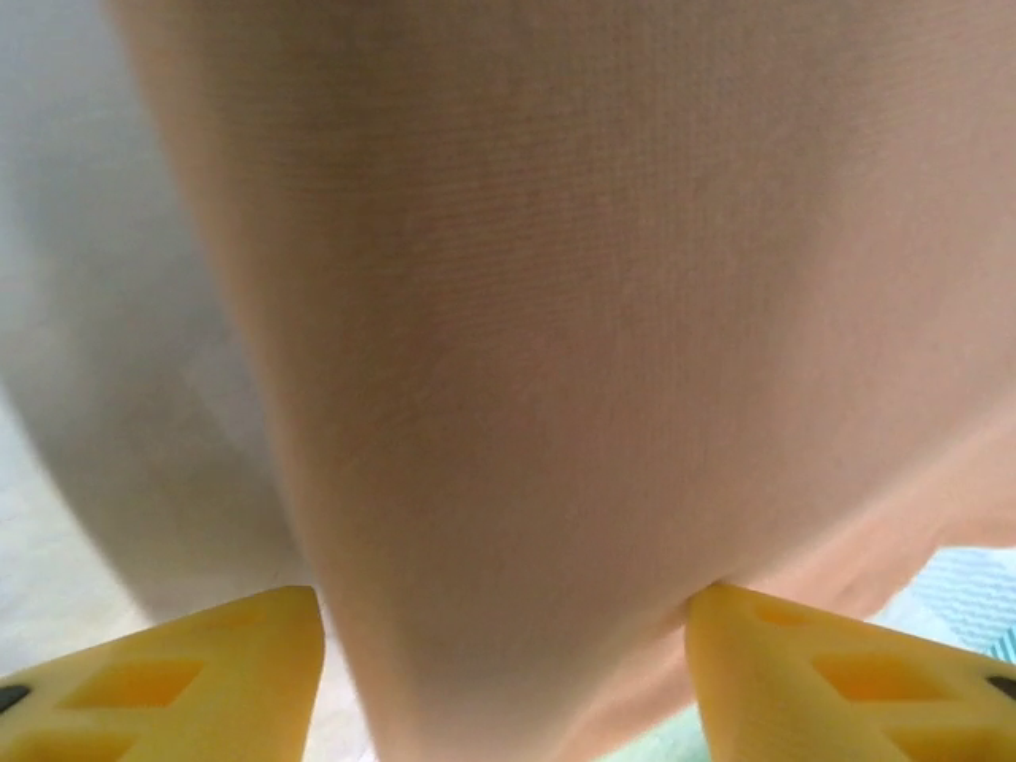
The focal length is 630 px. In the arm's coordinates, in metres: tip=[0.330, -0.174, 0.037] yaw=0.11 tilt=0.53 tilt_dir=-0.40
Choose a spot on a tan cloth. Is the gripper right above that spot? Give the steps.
Tan cloth: at (623, 294)
Spot straight below the gripper: (489, 594)
Offset right in the picture ≈ 0.021 m
Offset up in the picture ≈ 0.046 m
Picture right, in the arm's axes = (cos(yaw), sin(yaw)) = (cos(0.11), sin(0.11)) = (0.994, 0.110)
Picture up, in the arm's axes = (-sin(yaw), cos(yaw)) = (-0.110, 0.994)
Move = offset right × picture right + offset up × picture up = 0.021 × (0.994, 0.110) + 0.046 × (-0.110, 0.994) = (0.016, 0.048) m
Target = tip + move = (0.330, -0.174) + (0.016, 0.048) = (0.346, -0.126) m
Length of the move = √(0.016² + 0.048²) = 0.051 m
Lined up (within 0.02 m)? 0.051 ≥ 0.02, so no
